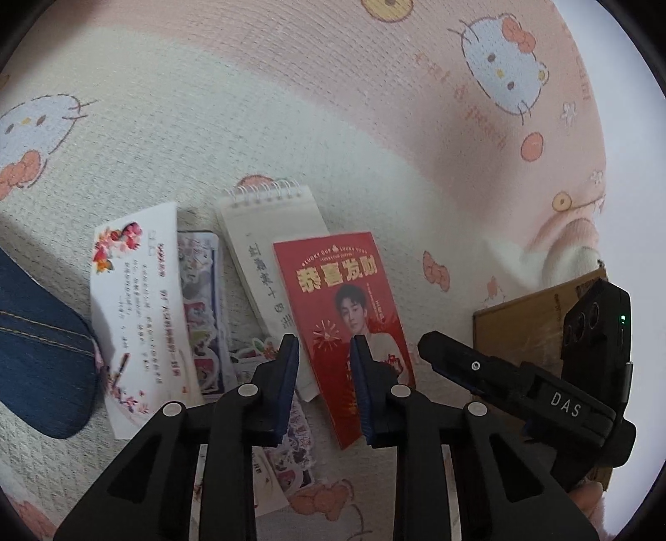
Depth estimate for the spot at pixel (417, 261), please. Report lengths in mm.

252 mm

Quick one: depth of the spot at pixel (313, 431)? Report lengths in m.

0.132 m

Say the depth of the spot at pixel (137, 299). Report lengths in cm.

8.9 cm

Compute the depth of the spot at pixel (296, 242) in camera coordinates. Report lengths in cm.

15.9 cm

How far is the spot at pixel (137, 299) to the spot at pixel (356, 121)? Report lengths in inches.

11.0 in

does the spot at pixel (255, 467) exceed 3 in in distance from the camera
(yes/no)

Yes

